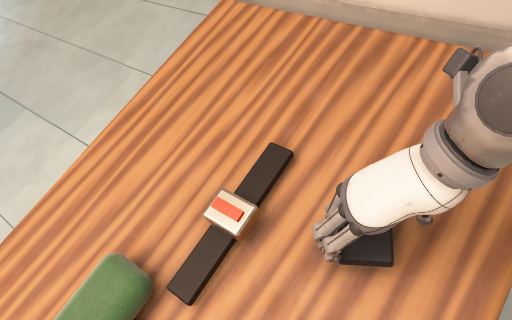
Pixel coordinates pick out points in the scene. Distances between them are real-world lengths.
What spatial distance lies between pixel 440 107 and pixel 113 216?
53.2cm

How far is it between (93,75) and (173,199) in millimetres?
1889

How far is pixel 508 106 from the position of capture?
252mm

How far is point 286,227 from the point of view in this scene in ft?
1.702

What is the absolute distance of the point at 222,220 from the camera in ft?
1.685

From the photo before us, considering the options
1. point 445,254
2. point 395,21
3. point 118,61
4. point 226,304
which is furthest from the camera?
point 118,61

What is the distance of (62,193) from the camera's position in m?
0.675

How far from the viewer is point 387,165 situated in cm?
36.0

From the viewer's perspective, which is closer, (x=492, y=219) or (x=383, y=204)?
(x=383, y=204)

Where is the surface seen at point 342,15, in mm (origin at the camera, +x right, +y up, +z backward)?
(414, 691, -1805)

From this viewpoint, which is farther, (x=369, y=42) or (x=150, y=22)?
(x=150, y=22)

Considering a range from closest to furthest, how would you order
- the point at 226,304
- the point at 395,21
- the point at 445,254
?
the point at 445,254 → the point at 226,304 → the point at 395,21

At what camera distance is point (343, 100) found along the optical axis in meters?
0.605

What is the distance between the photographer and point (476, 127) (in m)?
0.274

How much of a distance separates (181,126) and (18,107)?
6.718 ft

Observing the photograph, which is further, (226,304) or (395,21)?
(395,21)

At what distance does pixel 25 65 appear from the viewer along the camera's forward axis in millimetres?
2487

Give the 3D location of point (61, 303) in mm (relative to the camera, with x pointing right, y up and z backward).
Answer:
(-287, -212, -557)

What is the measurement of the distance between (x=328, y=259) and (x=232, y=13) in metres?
0.591

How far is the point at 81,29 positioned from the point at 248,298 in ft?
8.441

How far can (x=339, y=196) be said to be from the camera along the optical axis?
400mm

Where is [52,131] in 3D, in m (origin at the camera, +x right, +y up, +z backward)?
(-1.100, 0.154, -2.040)

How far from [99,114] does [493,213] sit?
1934 millimetres
